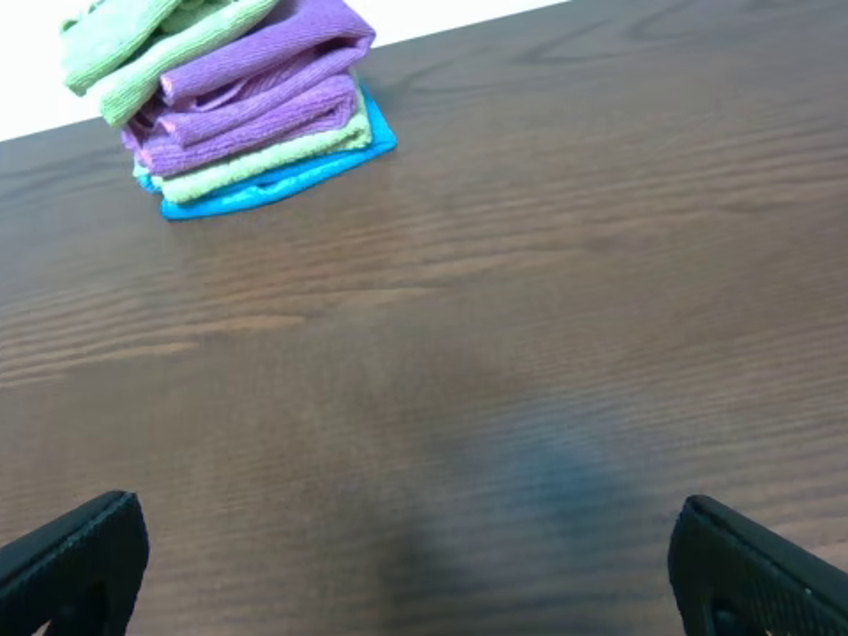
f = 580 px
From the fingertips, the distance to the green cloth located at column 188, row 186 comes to 339 mm.
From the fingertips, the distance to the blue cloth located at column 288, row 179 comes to 341 mm.
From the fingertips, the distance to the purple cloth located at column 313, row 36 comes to 335 mm.
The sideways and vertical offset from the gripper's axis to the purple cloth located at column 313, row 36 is 54 mm to the left and 73 mm up.
